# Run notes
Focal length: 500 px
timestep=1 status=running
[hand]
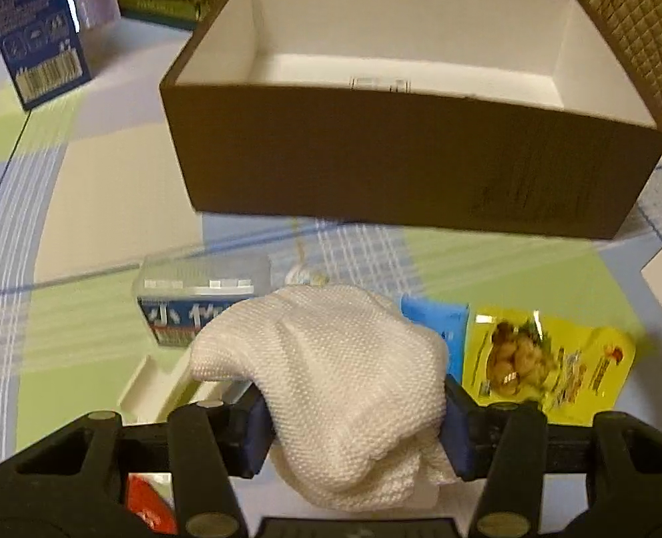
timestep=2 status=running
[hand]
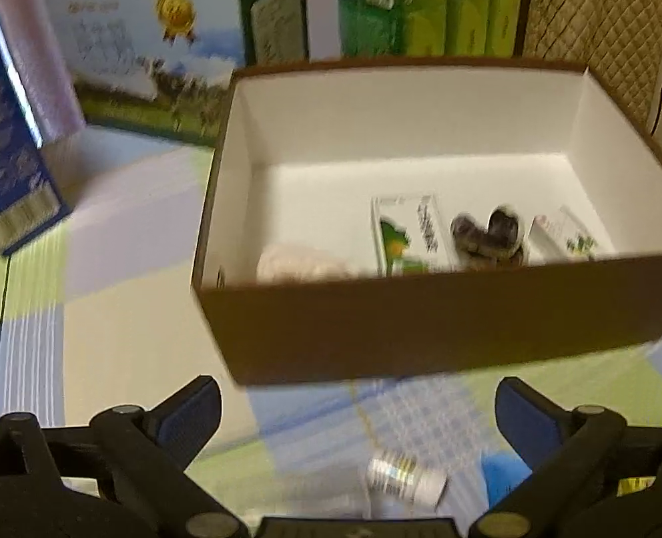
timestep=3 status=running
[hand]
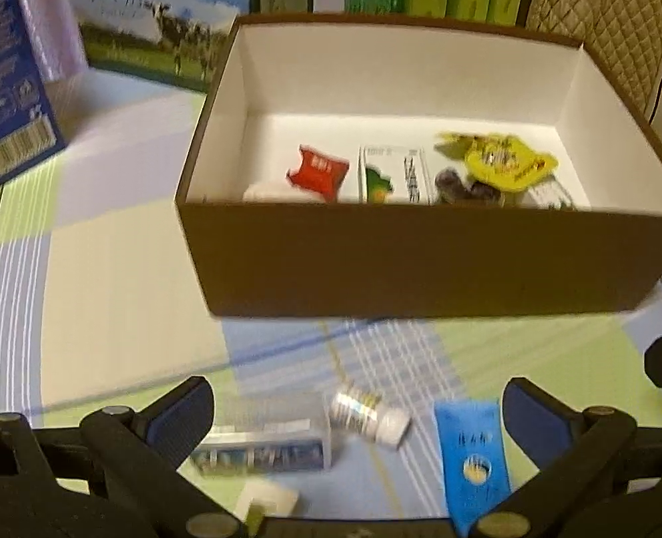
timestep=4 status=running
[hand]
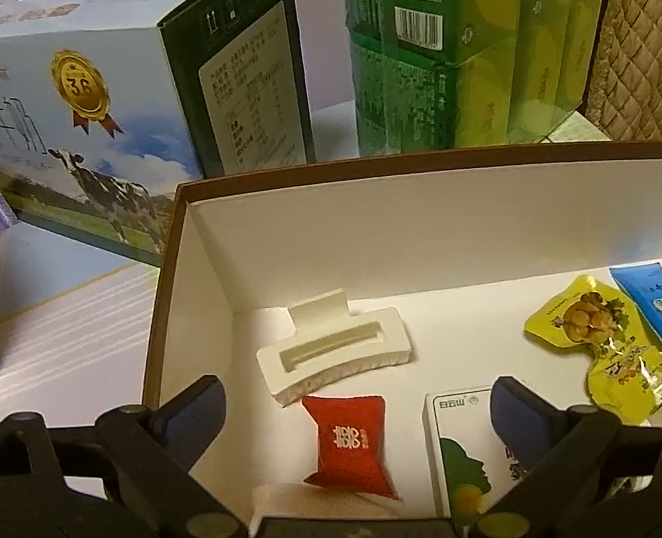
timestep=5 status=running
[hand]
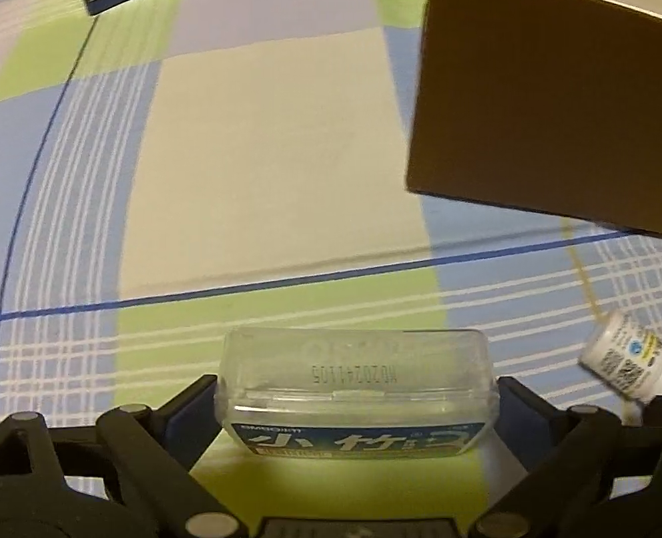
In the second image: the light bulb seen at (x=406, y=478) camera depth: 27.8 cm.
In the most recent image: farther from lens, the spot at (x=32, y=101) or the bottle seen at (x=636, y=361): The spot at (x=32, y=101).
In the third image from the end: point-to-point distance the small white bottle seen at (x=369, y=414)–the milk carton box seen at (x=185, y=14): 41.8 cm.
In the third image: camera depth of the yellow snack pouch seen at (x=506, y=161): 42.3 cm.
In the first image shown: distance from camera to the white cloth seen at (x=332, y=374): 12.8 cm.
